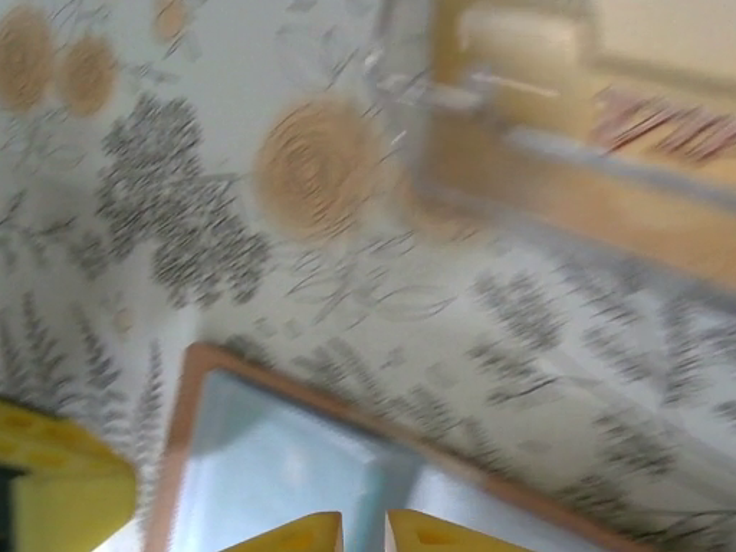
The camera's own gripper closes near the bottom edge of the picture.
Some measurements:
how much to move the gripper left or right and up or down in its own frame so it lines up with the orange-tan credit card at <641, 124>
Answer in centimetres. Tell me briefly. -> The gripper should go 5 cm right and 6 cm up.
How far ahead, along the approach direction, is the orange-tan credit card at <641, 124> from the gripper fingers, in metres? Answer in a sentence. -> Projected onto the approach axis, the distance from the fingertips to the orange-tan credit card at <641, 124> comes to 0.04 m.
